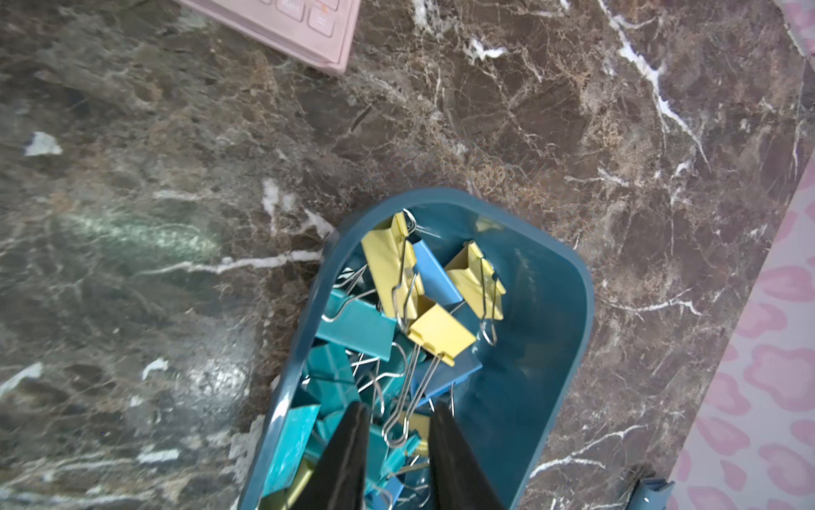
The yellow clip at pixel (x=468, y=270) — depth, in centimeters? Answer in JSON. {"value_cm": 18.0}
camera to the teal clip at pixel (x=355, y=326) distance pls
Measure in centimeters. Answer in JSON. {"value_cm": 15.6}
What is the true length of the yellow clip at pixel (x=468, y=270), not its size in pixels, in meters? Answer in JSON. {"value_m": 0.053}
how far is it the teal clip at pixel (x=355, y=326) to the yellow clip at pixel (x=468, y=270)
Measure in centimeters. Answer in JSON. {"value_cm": 7.7}
